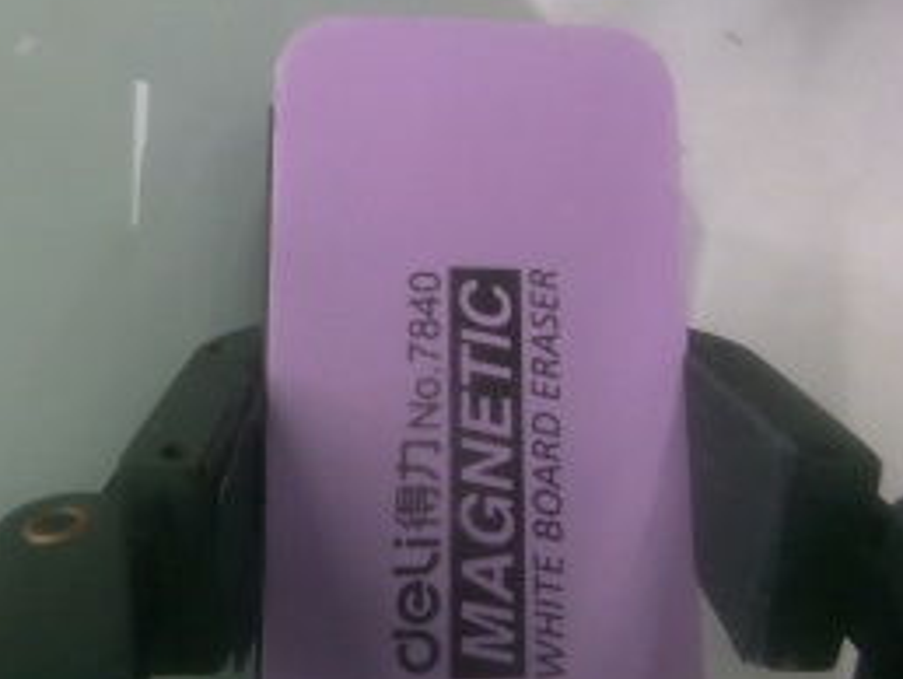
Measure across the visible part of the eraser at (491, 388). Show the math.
Real span ~ 4.3 cm
Opposite edges: (267, 388), (680, 388)
Span in pixels = 680 - 267 = 413 px
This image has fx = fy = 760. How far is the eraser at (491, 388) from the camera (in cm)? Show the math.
Distance = focal length * real span / span in pixels = 760 * 4.3 / 413 = 7.9 cm
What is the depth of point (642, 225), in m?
0.081
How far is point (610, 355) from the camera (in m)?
0.079
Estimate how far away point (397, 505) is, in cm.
7.4
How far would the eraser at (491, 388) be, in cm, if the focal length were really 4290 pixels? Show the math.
Distance = focal length * real span / span in pixels = 4290 * 4.3 / 413 = 44.7 cm
